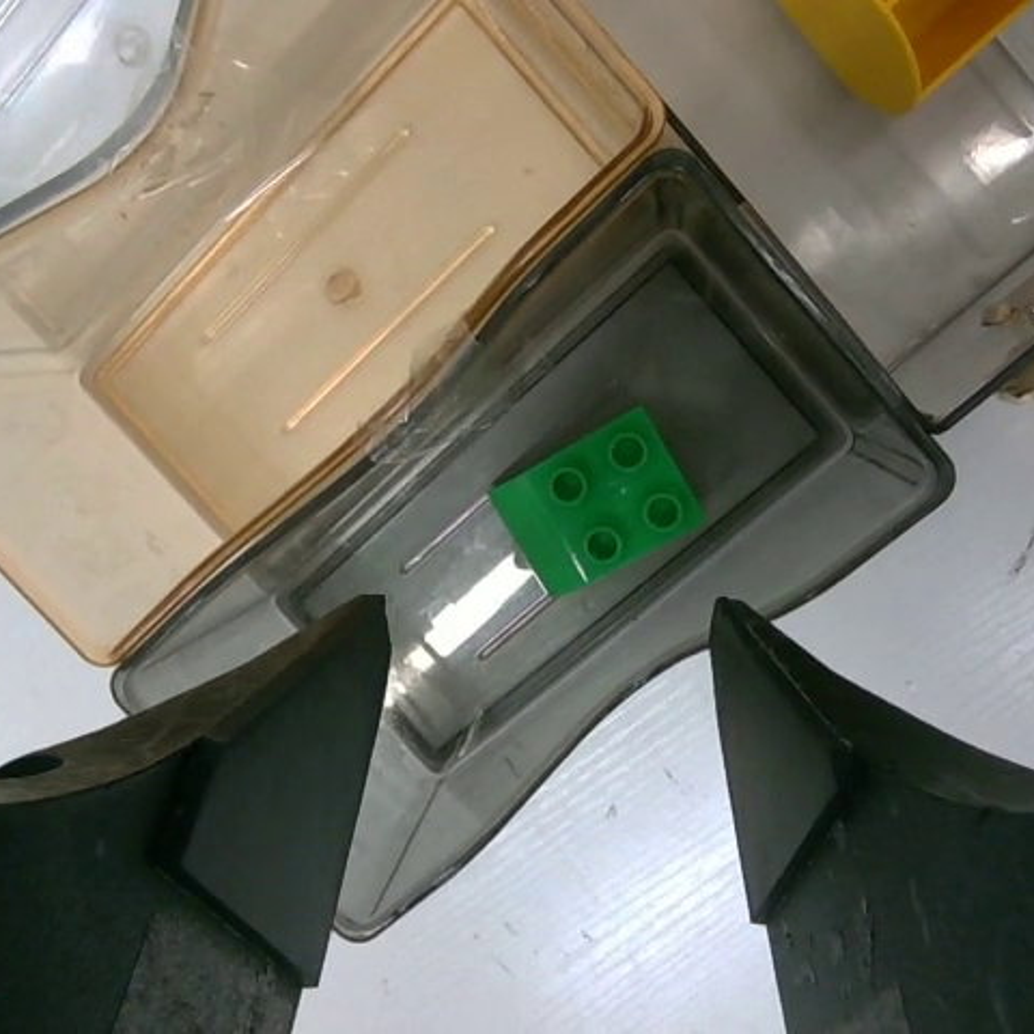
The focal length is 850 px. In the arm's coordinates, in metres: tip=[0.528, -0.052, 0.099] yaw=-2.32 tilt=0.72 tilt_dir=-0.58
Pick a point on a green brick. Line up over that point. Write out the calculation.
Green brick: at (610, 500)
Where the gripper would land: (590, 555)
Error right in the image ≈ 0.004 m
Error up in the image ≈ 0.013 m
Image right, in the arm's axes = (cos(yaw), sin(yaw)) = (cos(-2.32), sin(-2.32)) = (-0.681, -0.732)
Image up, in the arm's axes = (-sin(yaw), cos(yaw)) = (0.732, -0.681)
Move = error right · image right + error up · image up = 0.004 · (-0.681, -0.732) + 0.013 · (0.732, -0.681) = (0.007, -0.012) m
Goal = tip + move = (0.528, -0.052) + (0.007, -0.012) = (0.535, -0.064) m
Distance to move = √(0.007² + (-0.012)²) = 0.014 m
Lined up already (within 0.02 m)? 0.014 < 0.02, so yes
